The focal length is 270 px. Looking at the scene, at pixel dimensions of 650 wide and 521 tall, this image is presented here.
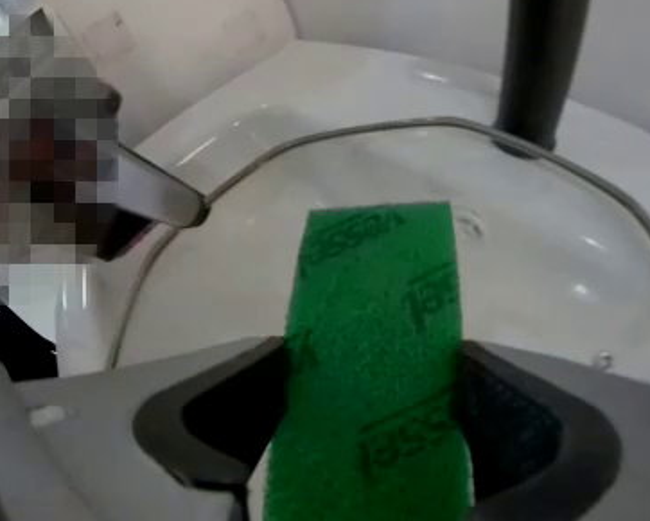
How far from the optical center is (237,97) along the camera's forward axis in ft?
0.962

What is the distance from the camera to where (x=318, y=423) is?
0.308 feet

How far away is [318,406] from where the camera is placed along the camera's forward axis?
0.096 m

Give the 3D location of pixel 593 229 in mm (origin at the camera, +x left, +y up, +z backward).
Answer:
(-153, 11, -110)

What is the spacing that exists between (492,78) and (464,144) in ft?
0.255

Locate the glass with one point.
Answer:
[606, 268]

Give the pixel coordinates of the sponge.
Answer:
(372, 363)

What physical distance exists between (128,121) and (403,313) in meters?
0.437

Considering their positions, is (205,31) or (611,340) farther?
(205,31)

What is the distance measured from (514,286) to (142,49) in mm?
482

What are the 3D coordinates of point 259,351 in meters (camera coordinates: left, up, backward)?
(0.023, -0.031, -0.094)

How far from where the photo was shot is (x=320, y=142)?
0.232 m

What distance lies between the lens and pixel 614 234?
0.337ft

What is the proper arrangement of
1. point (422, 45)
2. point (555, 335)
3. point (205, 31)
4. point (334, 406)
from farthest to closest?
point (205, 31)
point (422, 45)
point (555, 335)
point (334, 406)

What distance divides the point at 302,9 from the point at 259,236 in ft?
1.168

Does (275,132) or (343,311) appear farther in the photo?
(275,132)

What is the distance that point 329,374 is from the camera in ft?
0.324

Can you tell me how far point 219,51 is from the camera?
32.1cm

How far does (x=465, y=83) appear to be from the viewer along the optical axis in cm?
17.5
